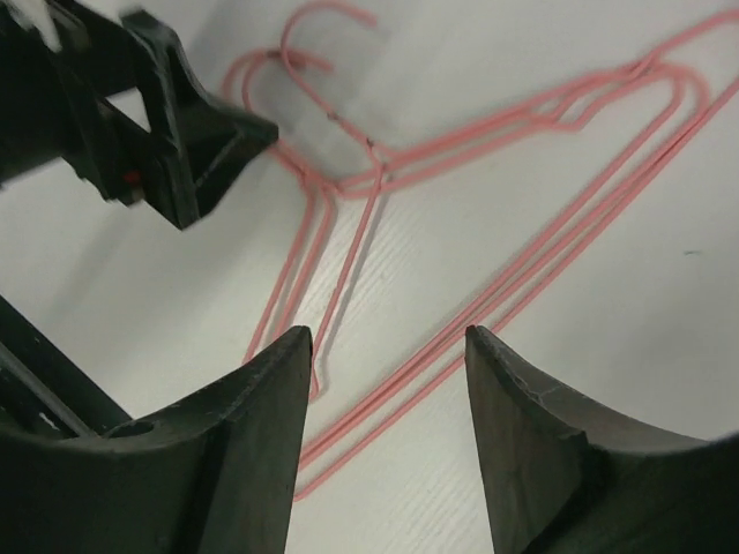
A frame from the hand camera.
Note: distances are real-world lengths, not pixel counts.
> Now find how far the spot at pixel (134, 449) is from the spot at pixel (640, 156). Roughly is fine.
Around 30 cm, point to point.
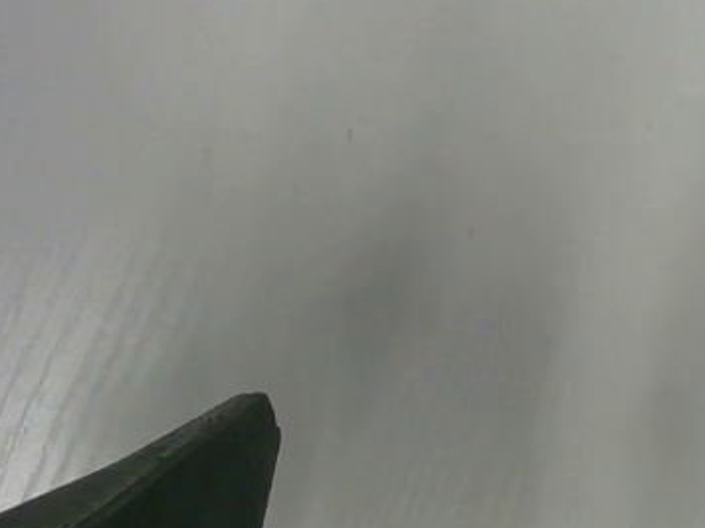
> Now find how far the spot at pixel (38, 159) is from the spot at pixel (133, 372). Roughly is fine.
Around 5 cm, point to point.
